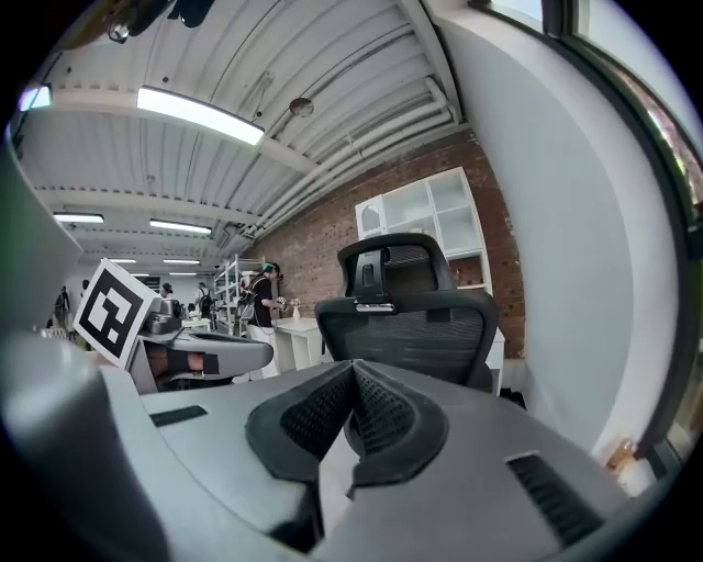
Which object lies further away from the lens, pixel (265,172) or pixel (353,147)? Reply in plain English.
Of the pair pixel (265,172) and pixel (353,147), the one farther out is pixel (265,172).
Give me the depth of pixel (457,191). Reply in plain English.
Seen from the camera, pixel (457,191) lies at a depth of 3.9 feet.
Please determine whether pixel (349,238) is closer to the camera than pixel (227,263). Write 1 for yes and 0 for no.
1
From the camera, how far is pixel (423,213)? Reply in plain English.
The distance between the lens and pixel (423,213) is 4.5 feet.
